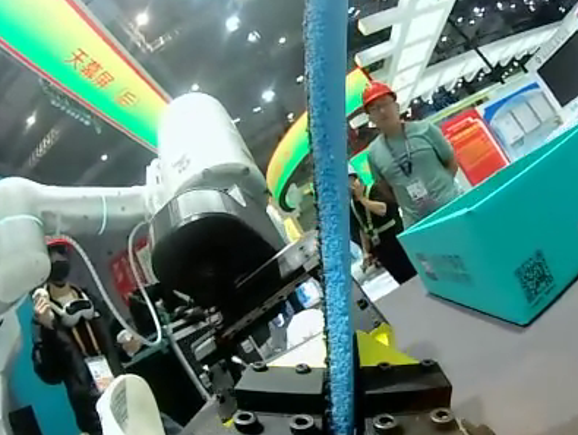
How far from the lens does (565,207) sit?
0.777ft

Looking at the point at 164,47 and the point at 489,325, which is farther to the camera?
the point at 164,47

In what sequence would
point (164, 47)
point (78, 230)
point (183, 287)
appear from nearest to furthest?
1. point (183, 287)
2. point (78, 230)
3. point (164, 47)

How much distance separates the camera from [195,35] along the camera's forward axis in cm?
488.8

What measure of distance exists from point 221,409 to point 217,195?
0.142 m

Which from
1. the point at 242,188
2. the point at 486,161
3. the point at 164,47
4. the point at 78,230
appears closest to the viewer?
the point at 242,188

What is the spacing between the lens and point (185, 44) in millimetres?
4964

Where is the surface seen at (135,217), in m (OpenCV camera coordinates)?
(-0.351, -0.001, 0.644)

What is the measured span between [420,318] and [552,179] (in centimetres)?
32.9

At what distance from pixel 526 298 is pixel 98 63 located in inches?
244.48

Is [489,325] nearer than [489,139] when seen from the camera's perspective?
Yes

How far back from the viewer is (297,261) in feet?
0.647

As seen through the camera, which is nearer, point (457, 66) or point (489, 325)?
point (489, 325)

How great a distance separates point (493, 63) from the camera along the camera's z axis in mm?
6564

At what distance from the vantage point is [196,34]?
4.879 m

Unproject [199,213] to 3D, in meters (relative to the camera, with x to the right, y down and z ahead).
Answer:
(-0.050, -0.003, 0.170)

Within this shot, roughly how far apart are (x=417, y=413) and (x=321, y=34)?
0.314ft

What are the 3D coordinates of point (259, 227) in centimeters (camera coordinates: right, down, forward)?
(-2.0, 0.7, 20.6)

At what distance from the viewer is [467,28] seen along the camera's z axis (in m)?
6.081

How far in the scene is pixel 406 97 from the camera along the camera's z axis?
7.712 m

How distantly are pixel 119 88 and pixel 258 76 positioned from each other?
117.77 inches

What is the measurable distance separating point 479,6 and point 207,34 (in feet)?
21.761

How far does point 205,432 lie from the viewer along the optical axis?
47.1 cm
